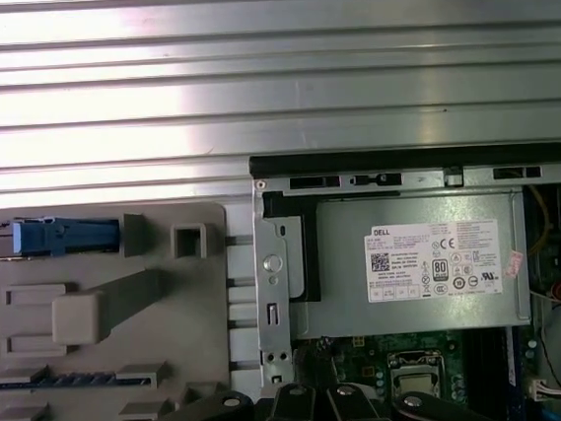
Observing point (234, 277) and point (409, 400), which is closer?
point (409, 400)

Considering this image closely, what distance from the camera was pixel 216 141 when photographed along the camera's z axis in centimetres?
37.9

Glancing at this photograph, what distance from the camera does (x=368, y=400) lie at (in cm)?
10.7

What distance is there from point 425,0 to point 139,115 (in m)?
0.306

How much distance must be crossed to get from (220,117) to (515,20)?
31.2cm

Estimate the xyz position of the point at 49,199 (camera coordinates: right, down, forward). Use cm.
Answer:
(-22.2, -1.0, 37.7)

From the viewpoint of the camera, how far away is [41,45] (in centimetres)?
38.3

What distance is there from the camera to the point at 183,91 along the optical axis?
14.99 inches

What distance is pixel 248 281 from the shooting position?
37.6 cm

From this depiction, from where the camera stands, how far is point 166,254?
14.59 inches

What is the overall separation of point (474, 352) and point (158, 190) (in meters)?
0.333

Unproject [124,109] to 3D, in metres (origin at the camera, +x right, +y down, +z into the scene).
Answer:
(-0.151, -0.098, 0.380)

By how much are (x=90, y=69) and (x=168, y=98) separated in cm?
8.1

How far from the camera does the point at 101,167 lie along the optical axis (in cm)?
37.9

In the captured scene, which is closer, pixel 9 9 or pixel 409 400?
pixel 409 400

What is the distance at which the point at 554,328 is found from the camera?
357mm

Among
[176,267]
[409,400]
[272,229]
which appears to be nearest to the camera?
[409,400]

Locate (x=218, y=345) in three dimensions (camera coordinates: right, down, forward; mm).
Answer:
(-58, 127, 367)

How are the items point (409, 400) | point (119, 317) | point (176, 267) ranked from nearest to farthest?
1. point (409, 400)
2. point (119, 317)
3. point (176, 267)

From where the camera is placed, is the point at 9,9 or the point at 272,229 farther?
the point at 9,9

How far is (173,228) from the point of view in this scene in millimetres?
331

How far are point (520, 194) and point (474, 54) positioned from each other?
228 mm

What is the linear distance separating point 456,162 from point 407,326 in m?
0.095
